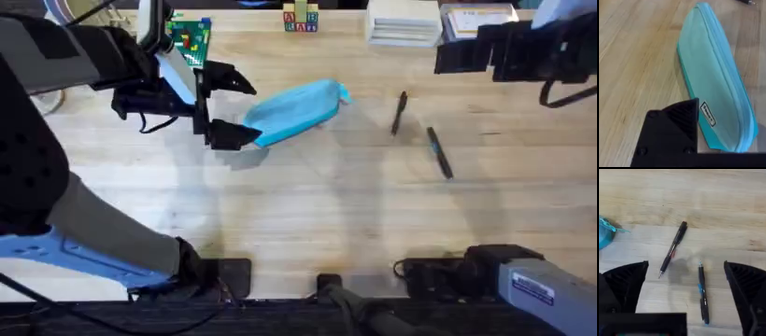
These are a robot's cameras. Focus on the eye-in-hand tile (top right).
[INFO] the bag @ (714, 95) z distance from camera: 0.231 meters
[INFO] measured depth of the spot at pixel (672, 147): 0.109 meters
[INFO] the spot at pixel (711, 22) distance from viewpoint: 0.251 meters
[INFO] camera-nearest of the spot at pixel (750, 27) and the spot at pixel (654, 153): The spot at pixel (654, 153)
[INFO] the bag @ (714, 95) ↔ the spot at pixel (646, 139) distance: 0.132 meters
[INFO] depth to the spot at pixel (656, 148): 0.109 meters
